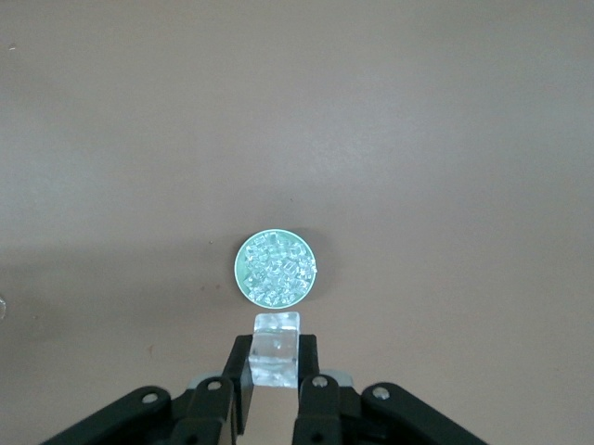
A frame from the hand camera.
[INFO] distance from camera to the spot at pixel (518, 273): 65.7 centimetres.
[INFO] the spot at pixel (341, 320) → the spot at pixel (518, 273) length: 33.8 centimetres.
[INFO] viewer distance to the spot at pixel (187, 336): 65.5 centimetres.
[INFO] distance from camera to the spot at pixel (215, 69): 60.7 centimetres.
[INFO] lens-to-spot at pixel (409, 221) distance: 64.2 centimetres.
[INFO] distance the spot at pixel (560, 334) to the spot at pixel (215, 69): 79.3 centimetres.
[INFO] distance from camera to the spot at pixel (341, 320): 65.9 centimetres.
